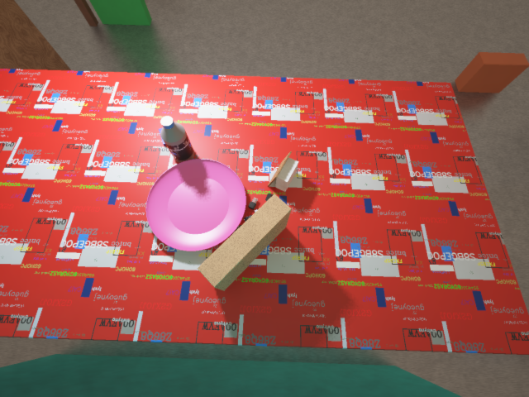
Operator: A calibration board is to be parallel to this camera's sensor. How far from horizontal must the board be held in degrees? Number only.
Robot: 23
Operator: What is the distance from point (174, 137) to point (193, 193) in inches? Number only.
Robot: 6
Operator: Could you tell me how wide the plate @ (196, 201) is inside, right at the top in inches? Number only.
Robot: 10
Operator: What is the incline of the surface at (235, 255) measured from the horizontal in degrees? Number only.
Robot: 0
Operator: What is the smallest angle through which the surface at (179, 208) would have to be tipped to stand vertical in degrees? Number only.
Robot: 90
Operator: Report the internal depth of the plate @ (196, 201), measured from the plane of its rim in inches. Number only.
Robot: 1
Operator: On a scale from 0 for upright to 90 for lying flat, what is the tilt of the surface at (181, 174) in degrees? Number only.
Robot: 69
